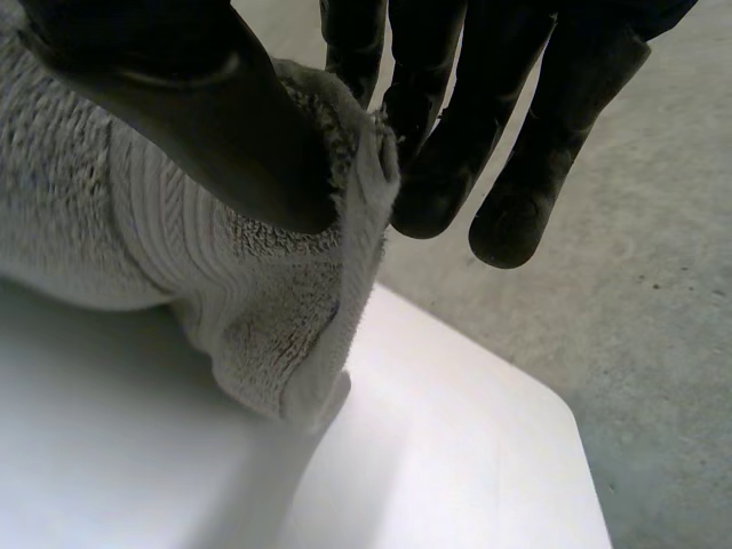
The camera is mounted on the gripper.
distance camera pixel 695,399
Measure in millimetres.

~632 mm.

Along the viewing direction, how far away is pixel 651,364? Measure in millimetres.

~638 mm.

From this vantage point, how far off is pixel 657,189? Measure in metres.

~0.581 m.

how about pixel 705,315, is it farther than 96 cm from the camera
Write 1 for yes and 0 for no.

0

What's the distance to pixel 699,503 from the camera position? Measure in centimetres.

~66.9 cm.

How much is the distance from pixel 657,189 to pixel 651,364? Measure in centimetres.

~24.8 cm.

